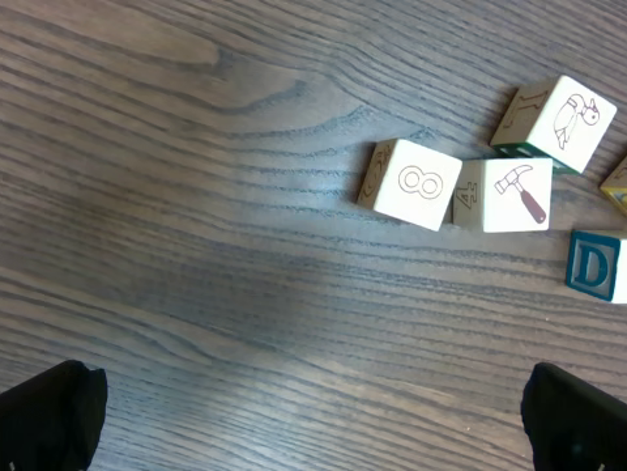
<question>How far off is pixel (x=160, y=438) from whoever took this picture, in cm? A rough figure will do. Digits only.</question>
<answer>20</answer>
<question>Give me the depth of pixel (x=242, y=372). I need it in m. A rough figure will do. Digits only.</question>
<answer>0.21</answer>
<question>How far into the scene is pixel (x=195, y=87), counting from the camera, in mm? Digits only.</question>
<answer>184</answer>
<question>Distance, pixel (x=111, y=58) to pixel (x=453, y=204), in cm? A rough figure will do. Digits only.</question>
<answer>17</answer>
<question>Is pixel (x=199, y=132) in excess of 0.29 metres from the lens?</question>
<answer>no</answer>
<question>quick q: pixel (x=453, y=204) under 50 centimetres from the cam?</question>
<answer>yes</answer>
